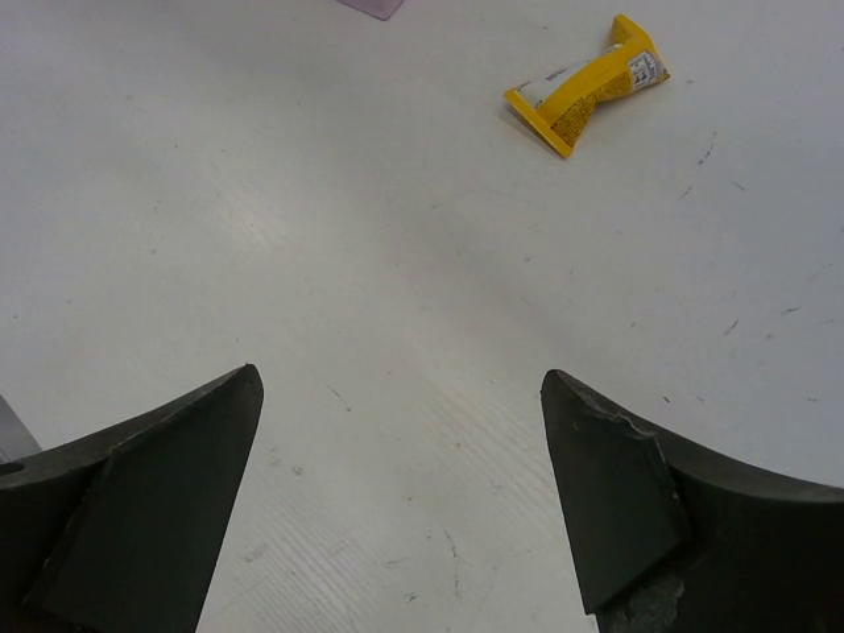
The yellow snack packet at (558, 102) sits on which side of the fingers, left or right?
right

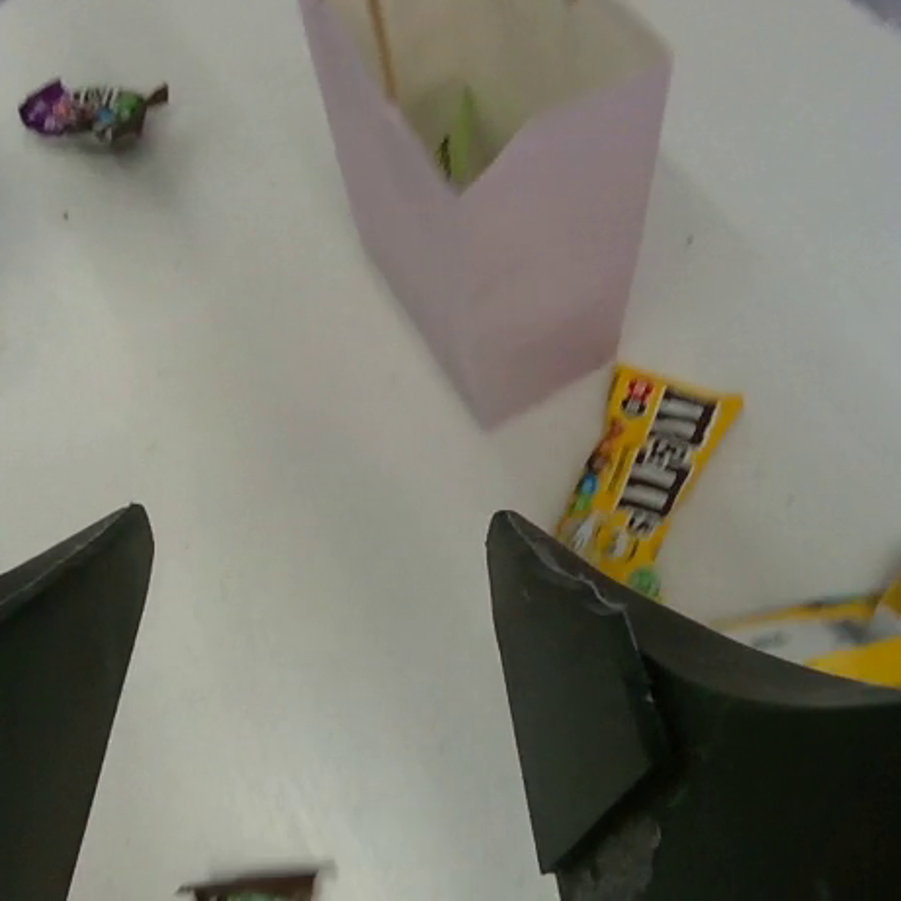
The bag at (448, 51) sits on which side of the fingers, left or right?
right

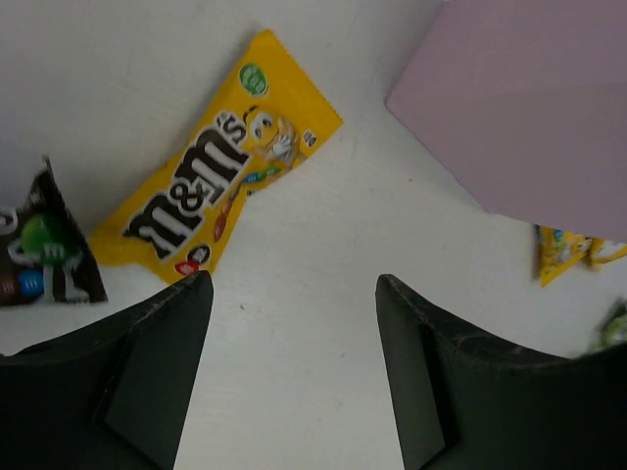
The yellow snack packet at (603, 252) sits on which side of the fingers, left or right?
right

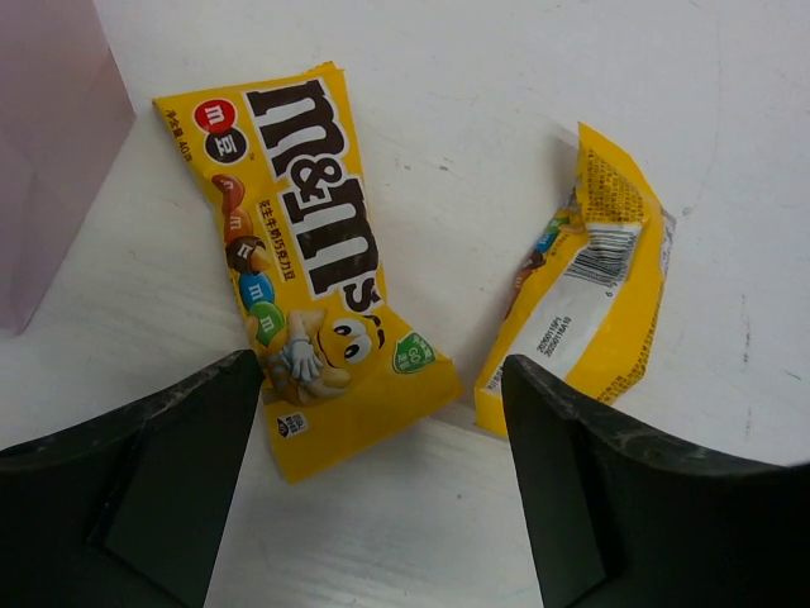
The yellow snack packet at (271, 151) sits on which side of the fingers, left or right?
left

